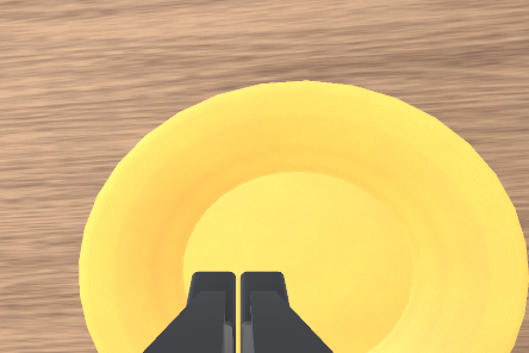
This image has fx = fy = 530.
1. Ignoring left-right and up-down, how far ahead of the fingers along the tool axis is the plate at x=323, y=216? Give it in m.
0.060 m
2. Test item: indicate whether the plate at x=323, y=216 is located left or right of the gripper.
Right
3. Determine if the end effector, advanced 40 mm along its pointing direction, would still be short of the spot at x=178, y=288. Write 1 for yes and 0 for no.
1
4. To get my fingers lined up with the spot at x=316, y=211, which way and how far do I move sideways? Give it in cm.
Right by 2.6 cm
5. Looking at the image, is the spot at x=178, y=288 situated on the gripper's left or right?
Left
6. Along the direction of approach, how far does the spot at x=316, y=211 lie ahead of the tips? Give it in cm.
6.0 cm
